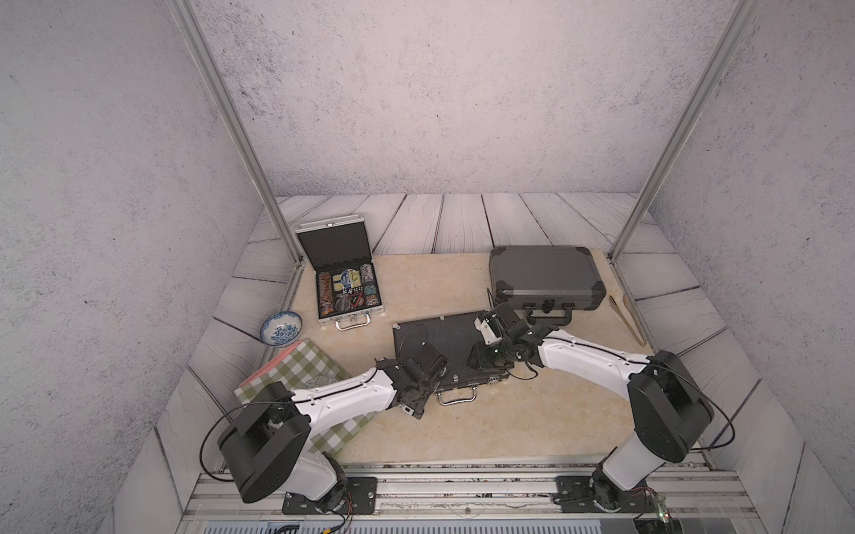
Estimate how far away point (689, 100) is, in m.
0.856
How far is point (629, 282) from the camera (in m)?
1.204
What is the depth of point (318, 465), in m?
0.588
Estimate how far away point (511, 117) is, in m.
0.902
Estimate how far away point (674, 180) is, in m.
0.955
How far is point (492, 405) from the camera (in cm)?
88.3
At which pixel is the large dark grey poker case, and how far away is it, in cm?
(549, 282), 102.6 cm
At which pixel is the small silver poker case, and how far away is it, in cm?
(348, 295), 110.1 cm
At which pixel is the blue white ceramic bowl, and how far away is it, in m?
(281, 328), 1.018 m
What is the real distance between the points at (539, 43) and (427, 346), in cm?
73.5
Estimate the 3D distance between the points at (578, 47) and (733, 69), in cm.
35.1
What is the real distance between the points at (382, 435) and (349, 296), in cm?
45.3
